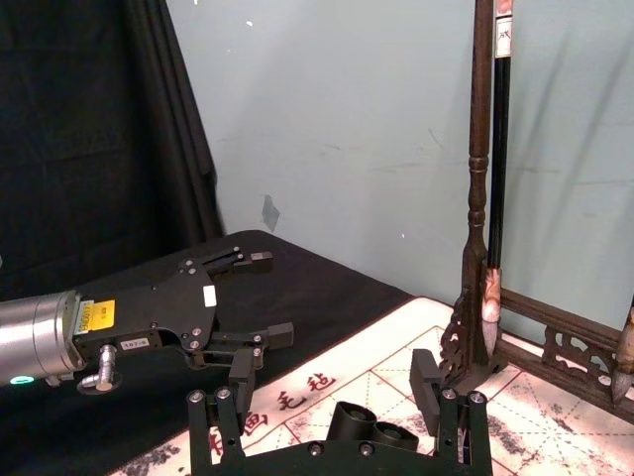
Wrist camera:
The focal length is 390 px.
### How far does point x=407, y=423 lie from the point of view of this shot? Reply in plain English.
The depth is 31.6 centimeters.

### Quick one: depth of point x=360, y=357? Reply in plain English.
Roughly 39.9 centimeters.

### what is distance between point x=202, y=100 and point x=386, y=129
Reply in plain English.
~49.3 centimeters

